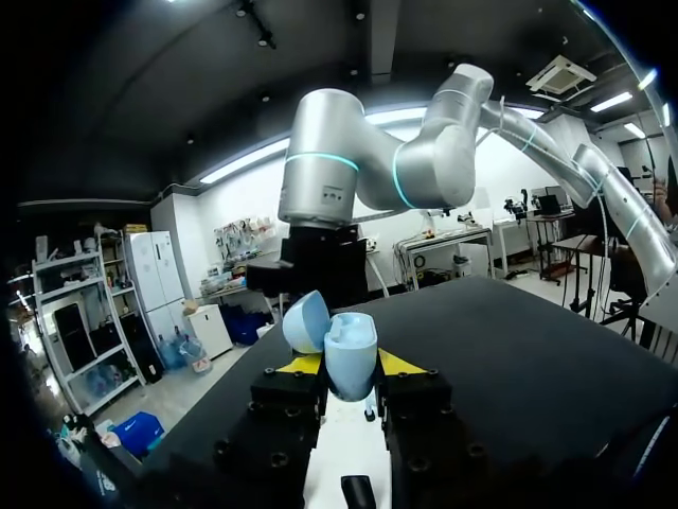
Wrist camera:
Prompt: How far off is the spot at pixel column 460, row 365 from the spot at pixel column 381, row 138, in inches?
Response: 12.8

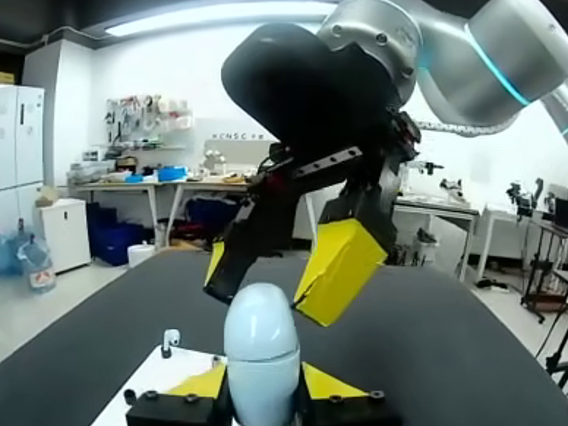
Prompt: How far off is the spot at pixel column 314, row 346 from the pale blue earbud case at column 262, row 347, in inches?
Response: 12.0

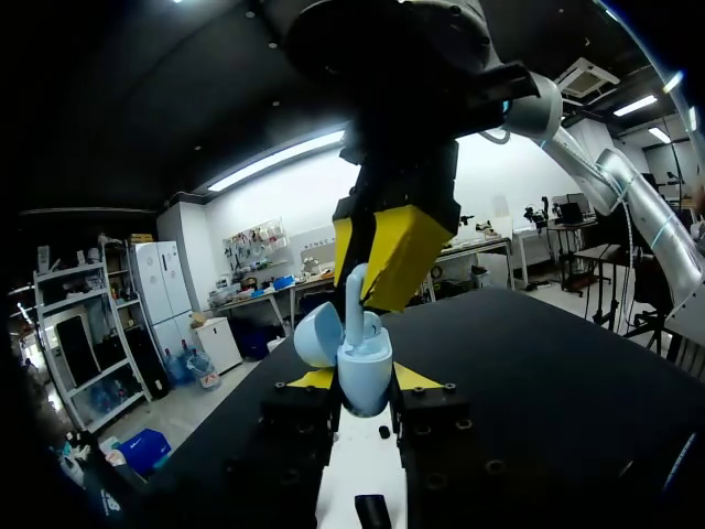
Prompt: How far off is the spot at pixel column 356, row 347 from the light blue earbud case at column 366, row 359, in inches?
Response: 0.3

